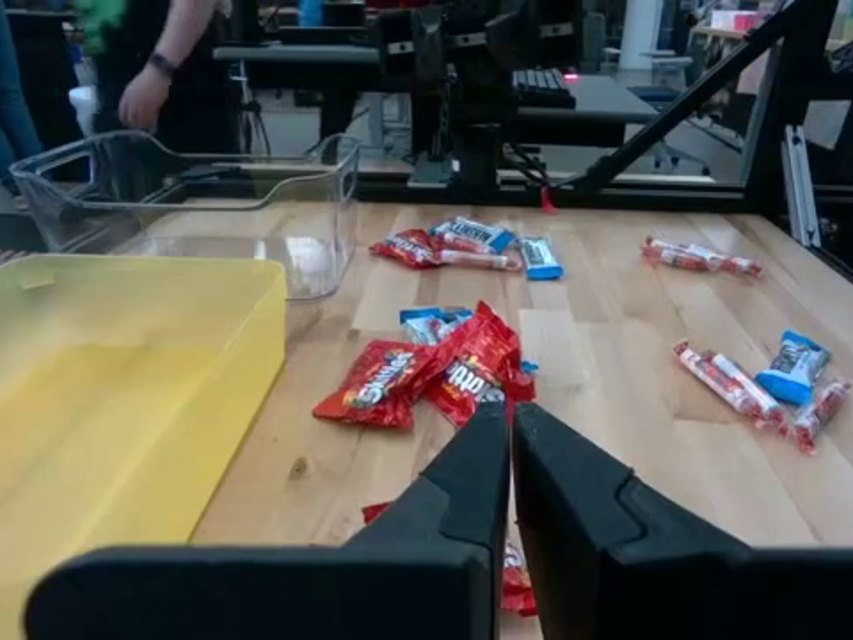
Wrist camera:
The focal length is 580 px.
Is the target, the red packet at pixel (391, 372), left or right of where the fingers are? Use a full sentence. To bring the tool in line with the red packet at pixel (391, 372), nudge it left.
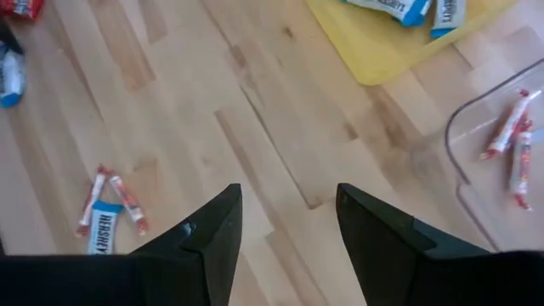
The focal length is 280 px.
Is the target, the yellow bin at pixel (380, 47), left or right of where the fingers are? Use a full sentence. To bring the tool in line with the yellow bin, nudge it right.
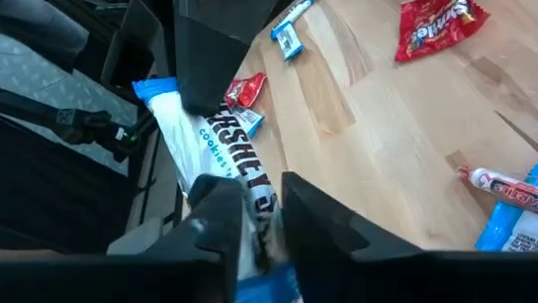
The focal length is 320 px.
Is the target, the red packet at pixel (442, 18), left or right of where the fingers are? Use a full sentence. To bring the tool in line with the red packet at pixel (442, 18), nudge it right.
